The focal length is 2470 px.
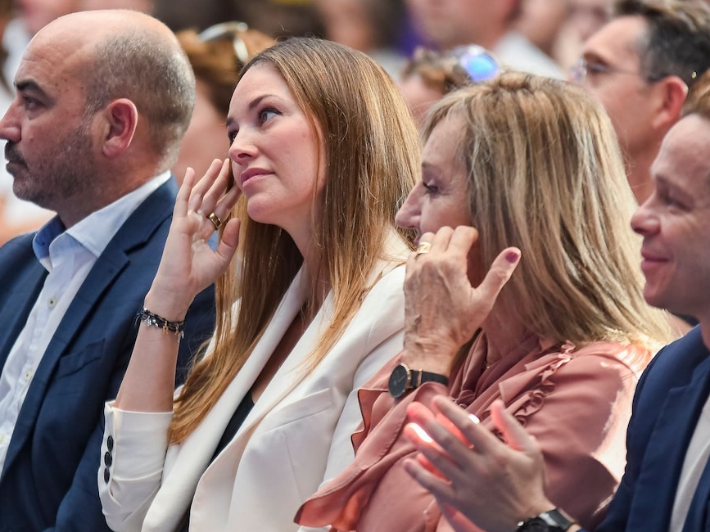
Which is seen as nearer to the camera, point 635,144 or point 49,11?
point 635,144

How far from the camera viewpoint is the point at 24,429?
5.48 metres

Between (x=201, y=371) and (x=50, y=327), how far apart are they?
1.96 ft

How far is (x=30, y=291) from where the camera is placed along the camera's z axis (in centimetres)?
618

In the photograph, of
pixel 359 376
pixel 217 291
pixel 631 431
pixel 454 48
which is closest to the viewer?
pixel 631 431

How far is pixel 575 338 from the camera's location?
3945 mm

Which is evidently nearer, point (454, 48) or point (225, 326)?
point (225, 326)

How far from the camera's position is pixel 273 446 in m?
4.60

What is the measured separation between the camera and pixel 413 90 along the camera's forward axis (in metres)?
7.95

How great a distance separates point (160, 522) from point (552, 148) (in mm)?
1249

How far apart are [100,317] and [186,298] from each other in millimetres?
481

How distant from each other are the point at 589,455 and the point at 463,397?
20.3 inches

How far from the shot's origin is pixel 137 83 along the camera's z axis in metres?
6.12

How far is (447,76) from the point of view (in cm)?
774

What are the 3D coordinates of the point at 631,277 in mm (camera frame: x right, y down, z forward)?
(458, 20, 4090)

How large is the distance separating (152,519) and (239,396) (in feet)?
1.11

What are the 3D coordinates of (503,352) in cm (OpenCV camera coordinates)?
(25, 14, 414)

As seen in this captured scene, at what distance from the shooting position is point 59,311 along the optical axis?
584 centimetres

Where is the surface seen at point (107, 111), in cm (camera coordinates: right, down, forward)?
(-60, -38, 605)

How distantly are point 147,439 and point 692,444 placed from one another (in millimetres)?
1781

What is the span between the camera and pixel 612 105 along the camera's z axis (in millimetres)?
7017

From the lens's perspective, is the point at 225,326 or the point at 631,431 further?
the point at 225,326

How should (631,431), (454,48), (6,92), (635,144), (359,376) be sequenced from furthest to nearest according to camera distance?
(6,92), (454,48), (635,144), (359,376), (631,431)
